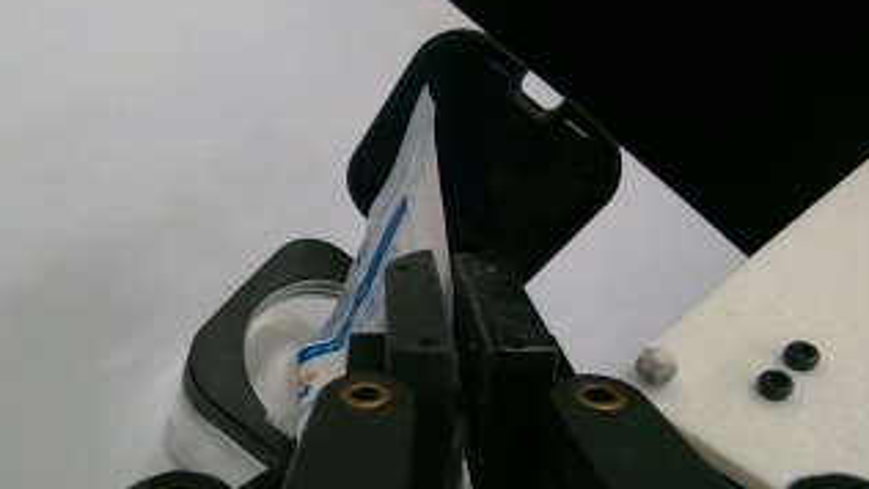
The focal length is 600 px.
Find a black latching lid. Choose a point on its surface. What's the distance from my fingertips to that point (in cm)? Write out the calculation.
Where the fingertips would meet: at (438, 304), depth ≈ 11.2 cm
Black latching lid: at (529, 160), depth ≈ 18.0 cm
Ahead = object depth − fingertip depth = 18.0 − 11.2 = 6.8 cm
Right of the fingertips ≈ 3.4 cm
Down from the fingertips ≈ -4.2 cm
Total distance = √(ahead² + right² + down²) = √(6.8² + 3.4² + (-4.2)²) = 8.7 cm
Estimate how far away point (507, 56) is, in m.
0.169
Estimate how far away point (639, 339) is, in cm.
37.4
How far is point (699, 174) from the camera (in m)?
0.673
